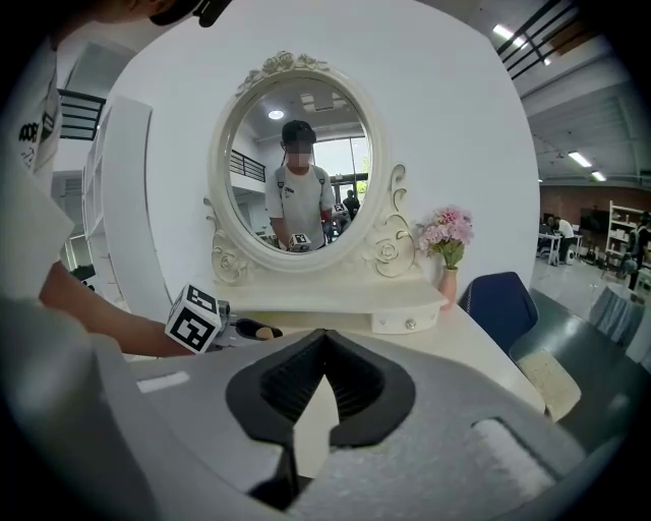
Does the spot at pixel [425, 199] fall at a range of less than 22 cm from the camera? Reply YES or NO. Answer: NO.
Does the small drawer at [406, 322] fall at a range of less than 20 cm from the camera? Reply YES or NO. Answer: NO.
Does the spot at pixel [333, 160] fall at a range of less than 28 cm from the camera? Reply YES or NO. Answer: NO.
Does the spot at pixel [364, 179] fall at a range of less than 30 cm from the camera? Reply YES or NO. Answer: NO.
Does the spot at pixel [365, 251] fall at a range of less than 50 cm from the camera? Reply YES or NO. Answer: YES.
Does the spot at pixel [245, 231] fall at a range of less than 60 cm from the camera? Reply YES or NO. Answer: YES.
